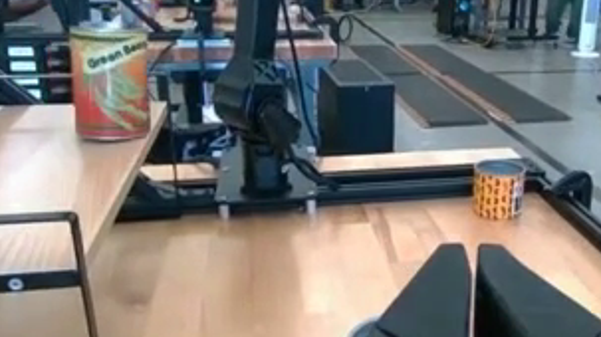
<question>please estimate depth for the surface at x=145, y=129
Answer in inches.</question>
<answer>About 25.7 inches.</answer>
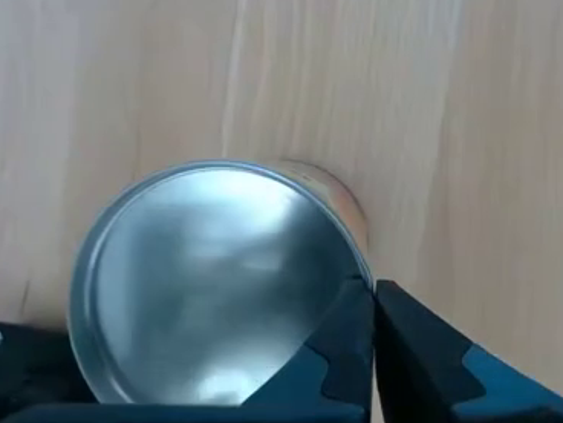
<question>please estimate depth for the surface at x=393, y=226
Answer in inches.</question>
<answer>About 8.0 inches.</answer>
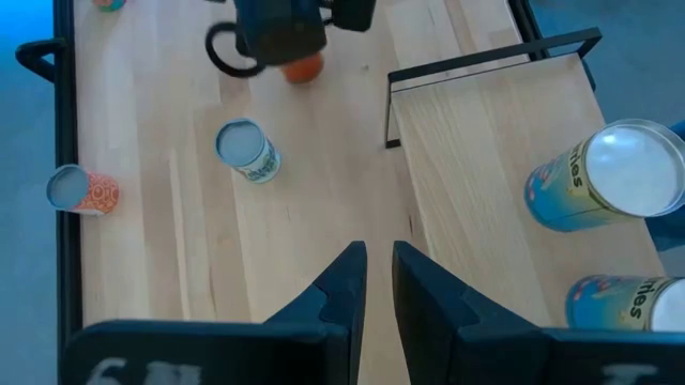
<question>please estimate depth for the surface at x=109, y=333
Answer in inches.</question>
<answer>About 1.4 inches.</answer>
